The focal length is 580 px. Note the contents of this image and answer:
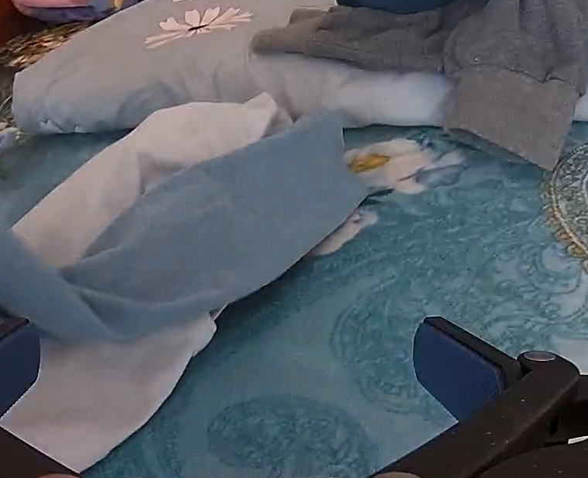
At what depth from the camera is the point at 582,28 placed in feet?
1.108

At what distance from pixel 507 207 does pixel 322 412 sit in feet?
0.594

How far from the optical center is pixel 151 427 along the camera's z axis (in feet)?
0.877

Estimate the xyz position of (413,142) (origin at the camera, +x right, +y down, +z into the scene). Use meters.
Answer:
(0.094, -0.074, 0.441)

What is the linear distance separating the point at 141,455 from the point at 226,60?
13.86 inches

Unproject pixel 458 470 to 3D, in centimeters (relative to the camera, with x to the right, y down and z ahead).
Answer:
(2.0, 2.8, 6.4)

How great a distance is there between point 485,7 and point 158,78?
0.298 metres

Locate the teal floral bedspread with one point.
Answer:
(534, 252)

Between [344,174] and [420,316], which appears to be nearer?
[420,316]

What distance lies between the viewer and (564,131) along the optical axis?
350mm

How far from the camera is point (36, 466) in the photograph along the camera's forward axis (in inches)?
2.34

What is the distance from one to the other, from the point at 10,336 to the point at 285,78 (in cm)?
40.0

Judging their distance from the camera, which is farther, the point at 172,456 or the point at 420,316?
the point at 420,316

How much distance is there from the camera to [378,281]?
12.81 inches

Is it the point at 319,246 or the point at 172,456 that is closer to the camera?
the point at 172,456

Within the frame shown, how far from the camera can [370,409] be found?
0.834ft

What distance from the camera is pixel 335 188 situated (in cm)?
37.7

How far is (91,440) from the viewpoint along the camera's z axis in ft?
0.839
